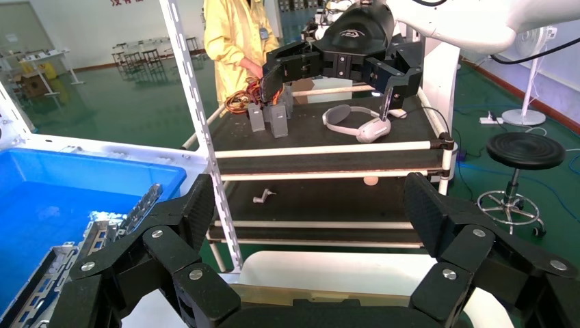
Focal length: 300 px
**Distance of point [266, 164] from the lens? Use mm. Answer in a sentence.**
In this image, the depth of point [266, 164] is roughly 1181mm.

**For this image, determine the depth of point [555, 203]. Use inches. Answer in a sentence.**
From the lens, point [555, 203] is about 93.5in away.

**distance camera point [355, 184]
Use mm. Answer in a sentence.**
Point [355, 184] appears at a camera distance of 1609mm.

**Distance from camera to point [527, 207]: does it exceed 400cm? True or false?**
False

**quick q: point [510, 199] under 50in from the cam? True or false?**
False

